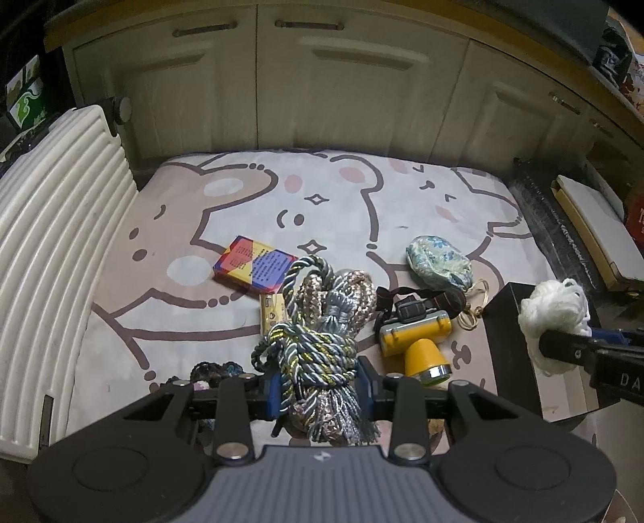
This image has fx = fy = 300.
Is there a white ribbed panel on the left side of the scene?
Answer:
Yes, a white ribbed panel stands on the left side.
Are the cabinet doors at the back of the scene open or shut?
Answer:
They are shut.
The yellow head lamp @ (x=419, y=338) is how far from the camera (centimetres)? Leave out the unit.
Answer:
33
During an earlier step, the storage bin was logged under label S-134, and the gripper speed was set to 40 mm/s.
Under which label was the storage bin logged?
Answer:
The storage bin was logged under label S-134.
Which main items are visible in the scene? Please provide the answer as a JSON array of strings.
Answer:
["cartoon-print mat", "bundles of rope or cord", "small purple, yellow and red box", "yellow lamp with a black strap", "ball of white yarn", "white ribbed panel", "cabinets", "black gripper"]
